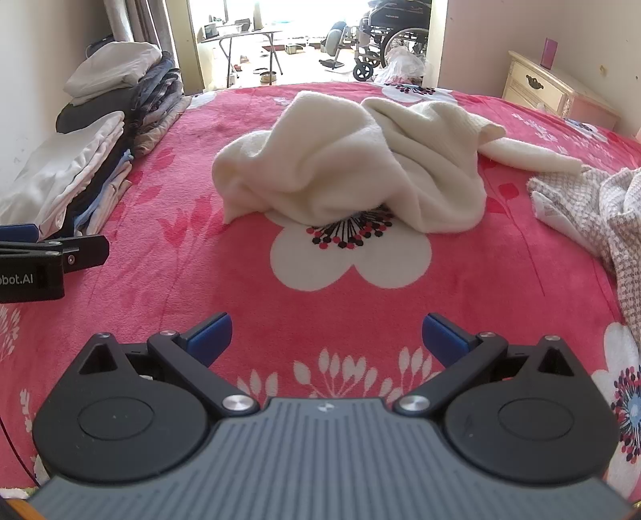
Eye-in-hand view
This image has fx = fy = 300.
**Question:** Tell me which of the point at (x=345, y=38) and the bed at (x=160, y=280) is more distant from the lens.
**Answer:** The point at (x=345, y=38).

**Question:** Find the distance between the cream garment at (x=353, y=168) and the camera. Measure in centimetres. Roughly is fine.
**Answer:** ~31 centimetres.

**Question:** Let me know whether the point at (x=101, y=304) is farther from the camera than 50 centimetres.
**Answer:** Nope.

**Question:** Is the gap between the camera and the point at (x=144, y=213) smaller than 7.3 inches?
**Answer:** Nope.

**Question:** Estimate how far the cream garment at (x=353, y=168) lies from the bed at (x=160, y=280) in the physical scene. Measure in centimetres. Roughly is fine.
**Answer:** ~26 centimetres.

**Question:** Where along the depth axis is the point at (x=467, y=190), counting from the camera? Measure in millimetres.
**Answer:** ~337 millimetres.

